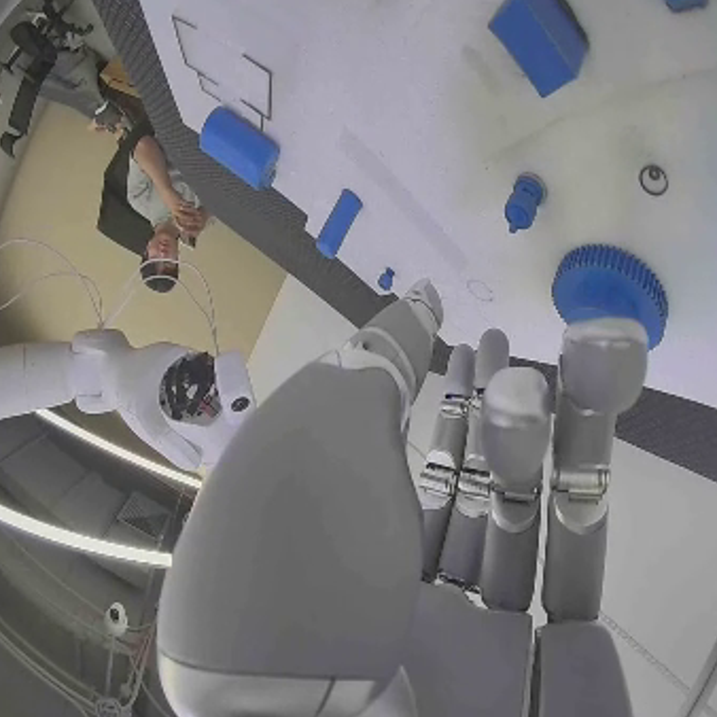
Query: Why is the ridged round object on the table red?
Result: It isn't red; the ridged round object is blue.
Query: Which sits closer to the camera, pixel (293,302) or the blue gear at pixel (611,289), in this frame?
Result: blue gear at pixel (611,289)
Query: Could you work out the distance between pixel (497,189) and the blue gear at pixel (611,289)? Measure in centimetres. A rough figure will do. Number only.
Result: 6
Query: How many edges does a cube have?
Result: Twelve edges
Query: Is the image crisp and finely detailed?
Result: No, it looks somewhat soft and grainy, with fine details smeared.
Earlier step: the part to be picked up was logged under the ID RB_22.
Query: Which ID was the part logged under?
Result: RB_22
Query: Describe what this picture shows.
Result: A grey robotic hand reaches toward a white table with several blue objects on it, while a person and another white robot arm are visible off to the side.
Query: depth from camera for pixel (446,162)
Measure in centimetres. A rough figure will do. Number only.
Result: 13
